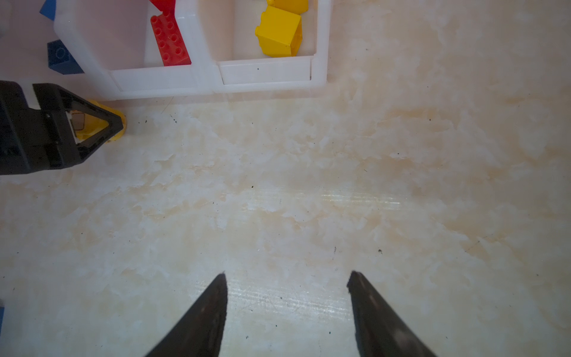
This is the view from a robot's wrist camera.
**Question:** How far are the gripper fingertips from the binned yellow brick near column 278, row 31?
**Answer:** about 214 millimeters

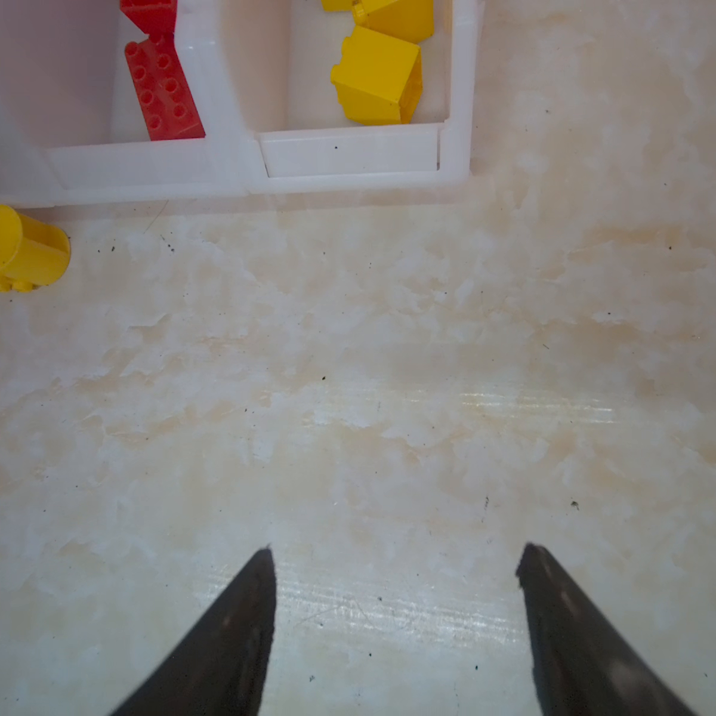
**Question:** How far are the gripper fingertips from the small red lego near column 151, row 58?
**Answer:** about 297 millimeters

